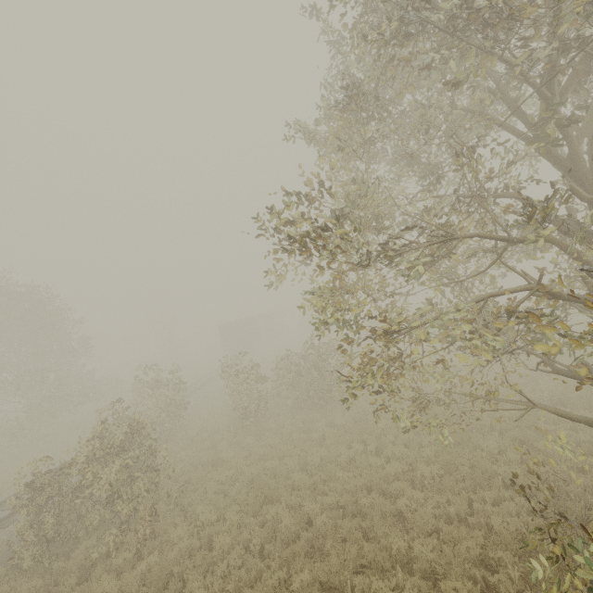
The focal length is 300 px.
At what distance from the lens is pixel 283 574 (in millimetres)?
6934

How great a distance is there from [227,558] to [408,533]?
4775mm

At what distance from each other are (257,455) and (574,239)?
1311cm

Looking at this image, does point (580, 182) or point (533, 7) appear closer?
point (533, 7)

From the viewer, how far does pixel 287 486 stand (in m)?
10.3

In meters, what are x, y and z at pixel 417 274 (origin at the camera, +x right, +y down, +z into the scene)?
(1.99, -0.36, 4.89)

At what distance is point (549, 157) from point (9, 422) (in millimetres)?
28660

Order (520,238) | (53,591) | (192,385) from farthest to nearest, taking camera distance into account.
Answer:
(192,385) → (53,591) → (520,238)

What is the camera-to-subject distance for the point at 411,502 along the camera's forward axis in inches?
329

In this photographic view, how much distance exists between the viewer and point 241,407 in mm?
16906

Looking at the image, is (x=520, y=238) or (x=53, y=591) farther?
(x=53, y=591)

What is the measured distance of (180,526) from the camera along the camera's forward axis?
9227 mm

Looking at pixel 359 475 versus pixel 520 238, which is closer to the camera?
pixel 520 238

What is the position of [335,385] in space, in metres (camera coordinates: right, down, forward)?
(2.22, 5.05, 16.73)

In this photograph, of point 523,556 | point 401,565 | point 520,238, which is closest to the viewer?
point 520,238

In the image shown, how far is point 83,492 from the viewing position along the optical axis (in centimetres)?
936

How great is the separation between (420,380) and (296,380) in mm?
11217

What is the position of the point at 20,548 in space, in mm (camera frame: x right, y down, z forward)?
(-8302, 7576, 8930)

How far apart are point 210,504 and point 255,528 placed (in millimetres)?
2576

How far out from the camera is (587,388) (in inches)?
521

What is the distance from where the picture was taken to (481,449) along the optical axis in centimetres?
1078

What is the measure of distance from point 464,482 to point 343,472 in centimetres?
394

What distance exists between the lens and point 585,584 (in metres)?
3.98
